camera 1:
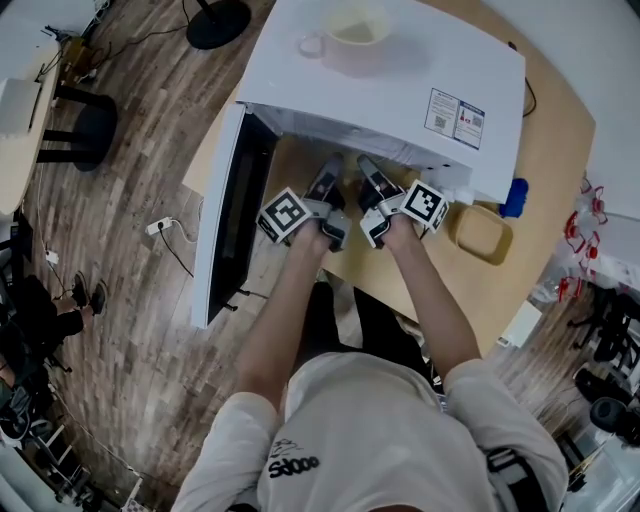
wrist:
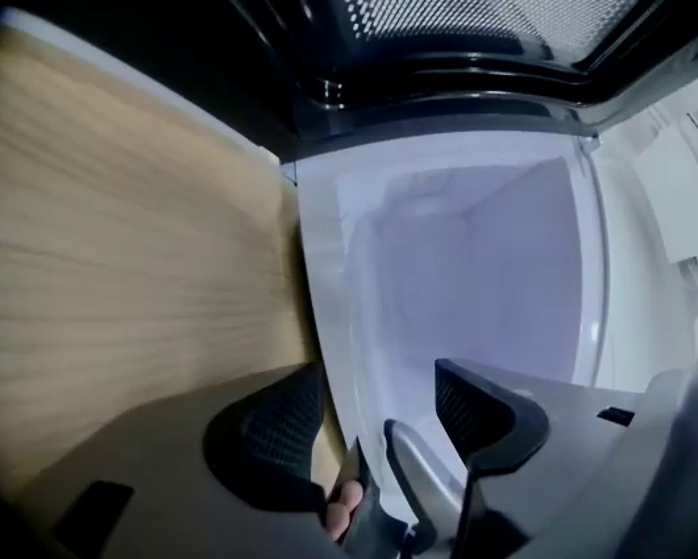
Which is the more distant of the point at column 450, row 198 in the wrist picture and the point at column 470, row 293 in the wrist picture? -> point at column 470, row 293 in the wrist picture
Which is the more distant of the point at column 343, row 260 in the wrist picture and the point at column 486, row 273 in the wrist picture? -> point at column 486, row 273 in the wrist picture
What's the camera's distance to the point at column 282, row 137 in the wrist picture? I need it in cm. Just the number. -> 9.5
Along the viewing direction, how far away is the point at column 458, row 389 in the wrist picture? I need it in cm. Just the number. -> 6.6
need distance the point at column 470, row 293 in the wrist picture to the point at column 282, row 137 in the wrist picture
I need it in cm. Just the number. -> 37.0
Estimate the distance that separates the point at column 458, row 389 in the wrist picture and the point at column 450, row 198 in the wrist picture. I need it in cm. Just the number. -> 29.1
